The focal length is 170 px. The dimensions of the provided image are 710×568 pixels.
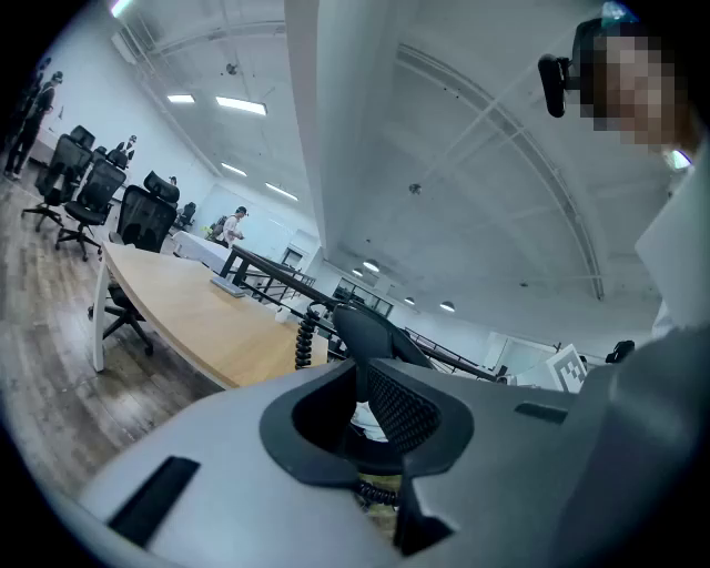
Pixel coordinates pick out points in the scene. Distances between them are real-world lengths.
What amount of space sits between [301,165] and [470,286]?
239.29 inches

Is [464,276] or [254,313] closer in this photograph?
[254,313]

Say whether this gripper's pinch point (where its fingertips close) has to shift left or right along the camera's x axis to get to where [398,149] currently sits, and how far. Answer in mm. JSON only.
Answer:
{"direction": "right", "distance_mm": 685}

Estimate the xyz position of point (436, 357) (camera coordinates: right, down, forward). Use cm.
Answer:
(80.1, 78.1, 149.5)

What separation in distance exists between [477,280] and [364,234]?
147.76 inches

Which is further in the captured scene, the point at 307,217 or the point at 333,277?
the point at 333,277

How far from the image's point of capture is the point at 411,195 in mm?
3138

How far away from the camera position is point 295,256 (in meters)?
5.616

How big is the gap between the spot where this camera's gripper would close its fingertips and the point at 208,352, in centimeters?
56.3

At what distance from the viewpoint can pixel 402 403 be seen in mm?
71

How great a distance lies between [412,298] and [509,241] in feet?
14.094

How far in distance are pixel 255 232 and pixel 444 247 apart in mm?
5710

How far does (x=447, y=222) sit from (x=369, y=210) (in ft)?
6.437

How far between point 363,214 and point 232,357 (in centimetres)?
459.1

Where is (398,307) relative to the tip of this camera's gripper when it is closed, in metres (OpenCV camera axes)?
(1.707, 1.079, 6.500)

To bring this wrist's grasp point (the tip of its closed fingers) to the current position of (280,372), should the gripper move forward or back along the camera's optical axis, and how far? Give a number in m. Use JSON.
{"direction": "forward", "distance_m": 0.411}

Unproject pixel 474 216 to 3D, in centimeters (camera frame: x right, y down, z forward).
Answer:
(226.1, -121.4, 272.0)

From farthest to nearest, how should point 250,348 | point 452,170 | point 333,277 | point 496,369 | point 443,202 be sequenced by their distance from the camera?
point 333,277 > point 496,369 > point 443,202 > point 452,170 > point 250,348

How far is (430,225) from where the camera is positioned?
358.3 cm

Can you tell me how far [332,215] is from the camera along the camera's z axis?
354.6 cm

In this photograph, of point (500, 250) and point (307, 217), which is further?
point (307, 217)

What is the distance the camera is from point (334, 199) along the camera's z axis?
293.7 centimetres

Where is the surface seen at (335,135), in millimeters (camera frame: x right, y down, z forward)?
(-224, -1552, 1465)

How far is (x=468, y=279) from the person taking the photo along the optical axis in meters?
4.438

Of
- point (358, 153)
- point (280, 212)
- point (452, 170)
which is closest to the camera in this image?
point (452, 170)

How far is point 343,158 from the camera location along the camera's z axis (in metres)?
2.031

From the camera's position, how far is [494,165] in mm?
1725
